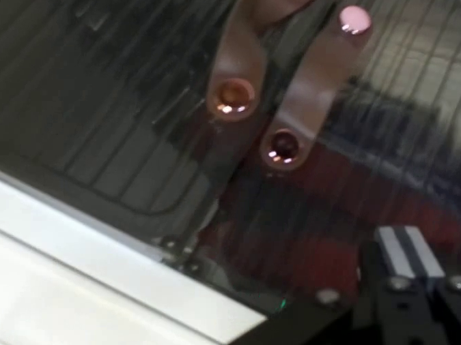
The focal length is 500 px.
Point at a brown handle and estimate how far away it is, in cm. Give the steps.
Position in the image: (326, 69)
Edge pixels: (294, 76), (334, 98)
Size in the image = sqrt((334 - 294)^2 + (98 - 76)^2) = 46 px
Actual size: about 1.9 cm
Depth = focal length * actual size / size in the image = 500 * 1.9 / 46 = 20.7 cm
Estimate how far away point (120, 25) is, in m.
0.222
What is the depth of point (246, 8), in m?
0.213
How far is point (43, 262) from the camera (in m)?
0.176
